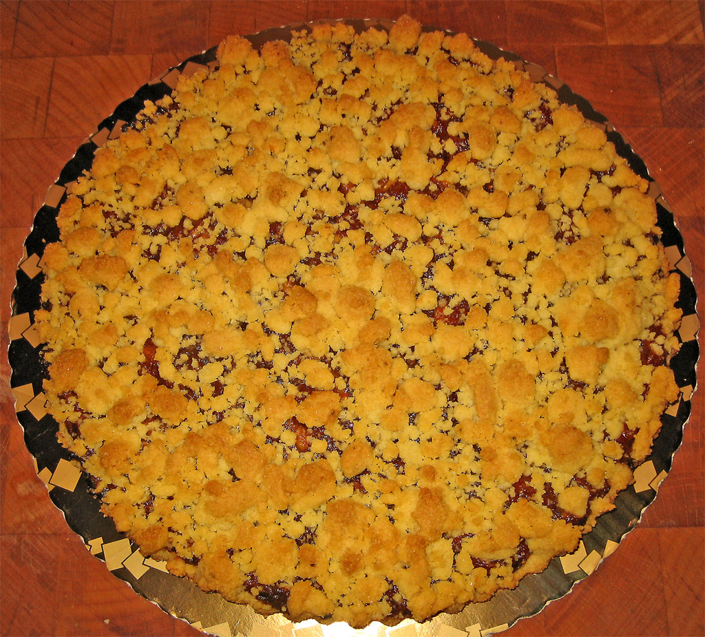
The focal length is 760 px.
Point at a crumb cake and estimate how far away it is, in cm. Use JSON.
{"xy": [356, 327], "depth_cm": 32.8}
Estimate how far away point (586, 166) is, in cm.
34.7
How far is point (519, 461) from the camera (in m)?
0.318
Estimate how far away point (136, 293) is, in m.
0.336
